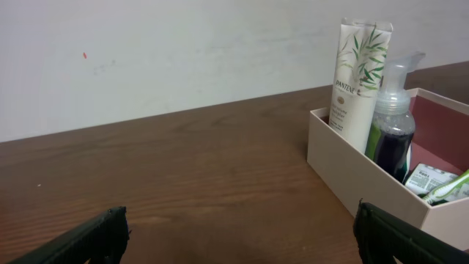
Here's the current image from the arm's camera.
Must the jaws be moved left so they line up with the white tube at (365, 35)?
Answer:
no
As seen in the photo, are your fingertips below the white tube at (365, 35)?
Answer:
yes
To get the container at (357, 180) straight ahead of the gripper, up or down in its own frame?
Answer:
down
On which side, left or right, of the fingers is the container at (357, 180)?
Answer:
right
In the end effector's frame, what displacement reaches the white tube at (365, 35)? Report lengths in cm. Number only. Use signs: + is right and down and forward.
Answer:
(13.1, -5.5, 18.9)
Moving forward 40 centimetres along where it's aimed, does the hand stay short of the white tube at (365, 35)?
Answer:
no
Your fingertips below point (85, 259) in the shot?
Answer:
no
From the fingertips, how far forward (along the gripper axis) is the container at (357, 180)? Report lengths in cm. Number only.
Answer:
14.2
